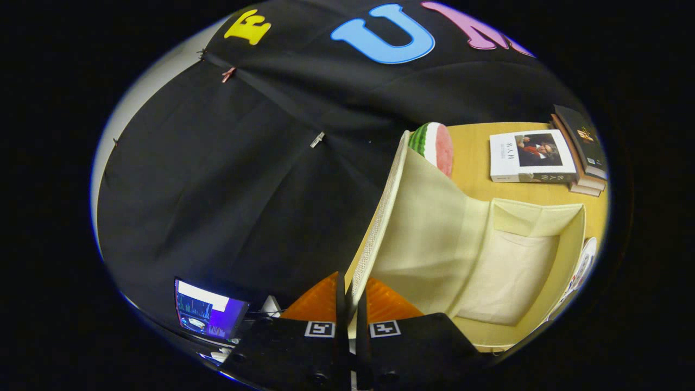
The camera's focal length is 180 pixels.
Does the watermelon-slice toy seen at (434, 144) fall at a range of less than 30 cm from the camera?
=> No
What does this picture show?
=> A fisheye view from a gripper with orange fingers shows an open cream fabric box, some books and a watermelon-patterned item, with black fabric and colourful letters behind.
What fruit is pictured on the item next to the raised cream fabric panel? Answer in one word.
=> Watermelon
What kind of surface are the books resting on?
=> They are on a light wood-coloured tabletop.
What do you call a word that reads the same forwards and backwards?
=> It is called a palindrome.
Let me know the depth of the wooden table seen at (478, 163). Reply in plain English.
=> In this image, the depth of the wooden table seen at (478, 163) is roughly 43.9 cm.
